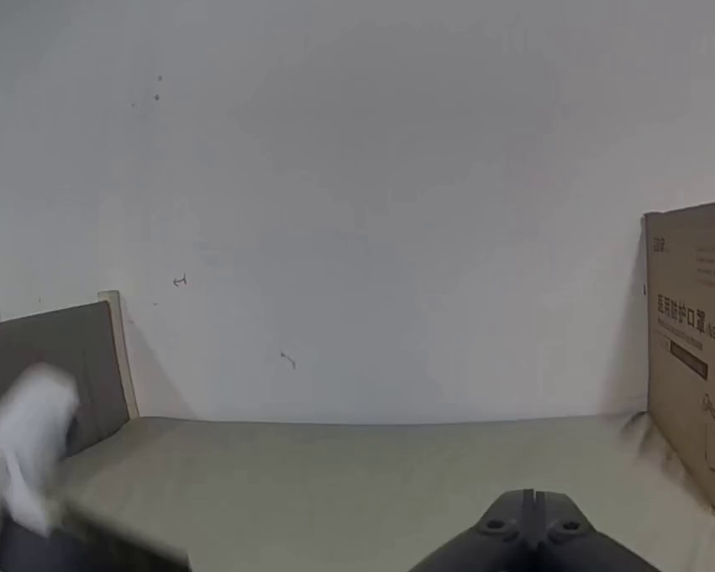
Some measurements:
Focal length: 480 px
From the camera, how far is pixel 491,298? ~1.10 meters
From the camera, how far is pixel 207,170? ~1.31 meters
From the camera, how far is pixel 587,459? ~0.80 meters
From the camera, how far is pixel 170,246? ~1.37 meters
From the camera, how far is pixel 428,424? ~1.12 meters
From the camera, how far is pixel 123,312? ~1.45 meters
What's the range from the camera to pixel 240,46? ~1.26 meters
